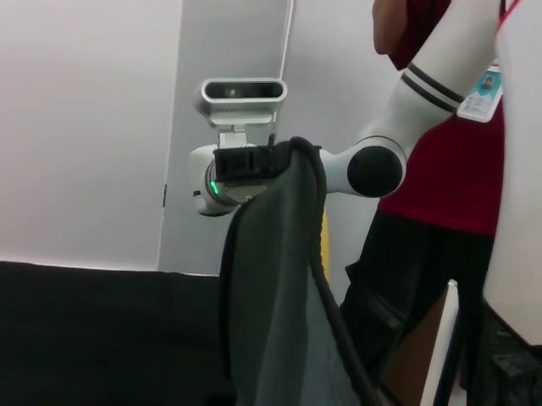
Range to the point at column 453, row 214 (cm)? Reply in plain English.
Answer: The range from the camera to the point at column 453, row 214 is 105.7 centimetres.
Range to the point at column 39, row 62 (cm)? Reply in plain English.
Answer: The range from the camera to the point at column 39, row 62 is 79.0 centimetres.
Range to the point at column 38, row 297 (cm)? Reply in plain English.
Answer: The range from the camera to the point at column 38, row 297 is 76.7 centimetres.
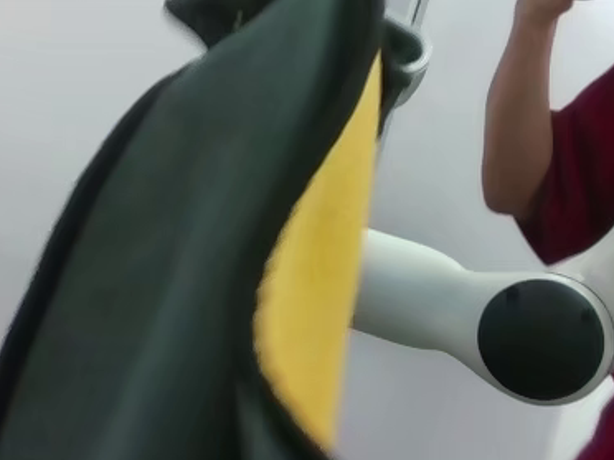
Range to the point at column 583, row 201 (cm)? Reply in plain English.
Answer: The range from the camera to the point at column 583, row 201 is 99.1 centimetres.
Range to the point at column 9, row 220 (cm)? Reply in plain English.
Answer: The range from the camera to the point at column 9, row 220 is 75.8 centimetres.
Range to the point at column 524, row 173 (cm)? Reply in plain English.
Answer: The range from the camera to the point at column 524, row 173 is 99.8 centimetres.
